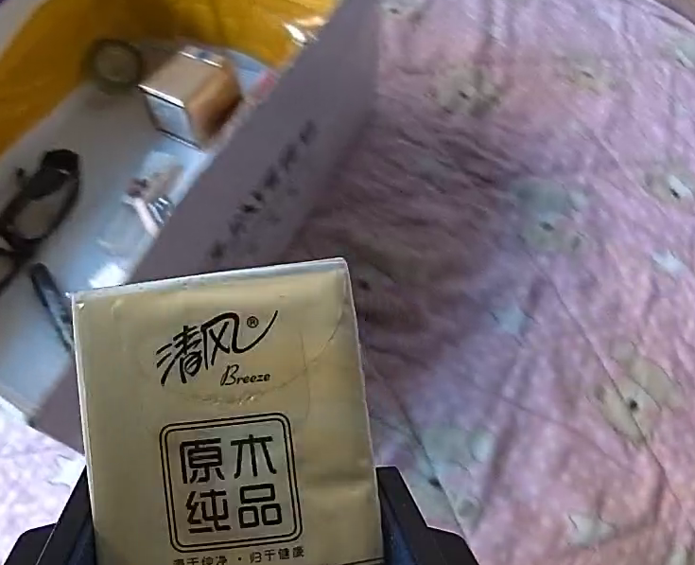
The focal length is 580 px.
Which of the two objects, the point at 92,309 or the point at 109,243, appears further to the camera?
the point at 109,243

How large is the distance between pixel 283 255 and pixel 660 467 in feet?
0.84

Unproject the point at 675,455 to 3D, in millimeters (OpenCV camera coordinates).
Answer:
(195, 93, 290)

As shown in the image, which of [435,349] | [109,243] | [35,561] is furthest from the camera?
[109,243]

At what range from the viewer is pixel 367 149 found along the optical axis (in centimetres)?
39.2

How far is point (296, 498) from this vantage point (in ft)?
0.32

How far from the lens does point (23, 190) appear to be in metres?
0.35

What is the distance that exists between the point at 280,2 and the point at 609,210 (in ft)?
0.85

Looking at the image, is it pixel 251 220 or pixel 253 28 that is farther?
pixel 253 28

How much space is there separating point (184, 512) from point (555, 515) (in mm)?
243

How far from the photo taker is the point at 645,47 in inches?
18.70

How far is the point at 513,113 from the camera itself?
0.42 meters

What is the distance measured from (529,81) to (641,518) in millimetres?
327

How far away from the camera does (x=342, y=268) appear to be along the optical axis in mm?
110

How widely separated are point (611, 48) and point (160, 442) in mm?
528

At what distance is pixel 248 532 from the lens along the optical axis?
0.09 metres

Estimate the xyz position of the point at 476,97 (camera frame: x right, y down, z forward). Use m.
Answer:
(0.101, -0.139, 0.421)

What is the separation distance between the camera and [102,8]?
0.40 m

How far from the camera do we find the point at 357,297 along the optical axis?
0.34m

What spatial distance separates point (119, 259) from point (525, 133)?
29.6 centimetres

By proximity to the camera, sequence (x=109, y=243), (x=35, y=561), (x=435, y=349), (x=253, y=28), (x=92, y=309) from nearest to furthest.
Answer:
(x=35, y=561), (x=92, y=309), (x=435, y=349), (x=109, y=243), (x=253, y=28)

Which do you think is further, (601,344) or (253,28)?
(253,28)

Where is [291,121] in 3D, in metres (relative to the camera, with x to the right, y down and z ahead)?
(-0.026, -0.079, 0.279)
